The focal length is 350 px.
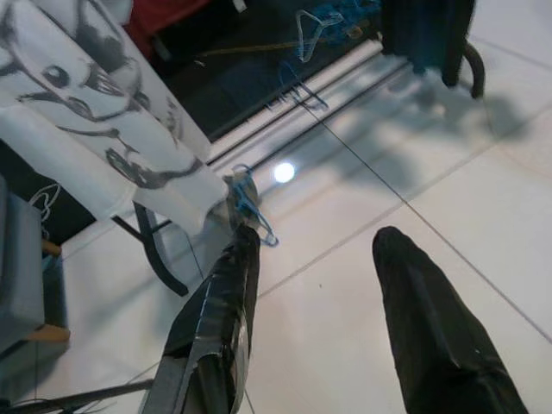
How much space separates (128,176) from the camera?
59.8cm

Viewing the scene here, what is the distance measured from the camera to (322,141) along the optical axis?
40.73 inches

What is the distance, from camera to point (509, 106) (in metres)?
0.863

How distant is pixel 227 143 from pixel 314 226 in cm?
49.4

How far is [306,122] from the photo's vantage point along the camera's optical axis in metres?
1.108

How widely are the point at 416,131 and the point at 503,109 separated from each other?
0.684 feet

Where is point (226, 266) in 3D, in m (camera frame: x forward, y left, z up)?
(0.078, 0.012, -0.013)

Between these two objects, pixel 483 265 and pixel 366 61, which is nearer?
pixel 483 265

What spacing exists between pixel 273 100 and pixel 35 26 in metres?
0.824

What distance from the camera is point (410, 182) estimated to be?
2.773ft

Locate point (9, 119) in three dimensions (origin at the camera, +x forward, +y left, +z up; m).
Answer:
(0.469, 0.364, 0.118)

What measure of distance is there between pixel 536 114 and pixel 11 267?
134.4 centimetres

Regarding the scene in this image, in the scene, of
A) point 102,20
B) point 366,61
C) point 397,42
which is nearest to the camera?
point 102,20

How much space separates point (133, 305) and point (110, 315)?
0.073 meters

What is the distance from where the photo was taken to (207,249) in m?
0.977

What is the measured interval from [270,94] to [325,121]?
0.932 feet

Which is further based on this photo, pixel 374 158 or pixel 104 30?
pixel 374 158

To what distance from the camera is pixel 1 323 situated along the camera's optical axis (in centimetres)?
81.3

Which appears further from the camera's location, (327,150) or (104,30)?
(327,150)

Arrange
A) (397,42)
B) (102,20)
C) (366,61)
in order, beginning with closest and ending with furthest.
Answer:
1. (102,20)
2. (397,42)
3. (366,61)

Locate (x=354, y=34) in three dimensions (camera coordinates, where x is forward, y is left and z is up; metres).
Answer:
(1.262, -0.270, 0.626)

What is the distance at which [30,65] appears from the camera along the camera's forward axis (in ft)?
1.555

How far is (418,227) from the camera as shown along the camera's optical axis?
0.784 metres
